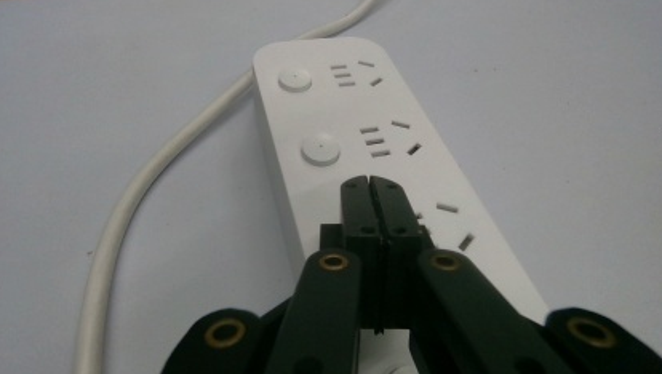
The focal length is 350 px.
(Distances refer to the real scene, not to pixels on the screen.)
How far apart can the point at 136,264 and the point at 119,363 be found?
1.35 inches

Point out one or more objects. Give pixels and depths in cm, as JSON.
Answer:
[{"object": "power strip", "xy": [346, 115], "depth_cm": 14.5}]

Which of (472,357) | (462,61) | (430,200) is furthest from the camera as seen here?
(462,61)

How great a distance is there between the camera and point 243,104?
0.612 ft

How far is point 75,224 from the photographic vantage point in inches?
5.42

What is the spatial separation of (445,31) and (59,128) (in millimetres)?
246

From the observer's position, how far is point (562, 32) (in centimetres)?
26.8

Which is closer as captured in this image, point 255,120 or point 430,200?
point 430,200

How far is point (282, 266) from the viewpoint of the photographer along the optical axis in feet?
0.446

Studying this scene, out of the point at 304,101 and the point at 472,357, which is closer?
the point at 472,357

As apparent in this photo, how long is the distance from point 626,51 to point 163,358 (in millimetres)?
352

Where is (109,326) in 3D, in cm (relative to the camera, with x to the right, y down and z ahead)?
(-7.5, 4.7, 11.7)

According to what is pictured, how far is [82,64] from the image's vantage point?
0.194m

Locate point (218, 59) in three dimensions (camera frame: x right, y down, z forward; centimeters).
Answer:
(-6.7, -7.6, 20.7)

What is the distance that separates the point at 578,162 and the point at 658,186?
4.1cm

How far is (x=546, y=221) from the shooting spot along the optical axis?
161 millimetres

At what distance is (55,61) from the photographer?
193mm

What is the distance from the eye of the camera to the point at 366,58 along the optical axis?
0.170 meters
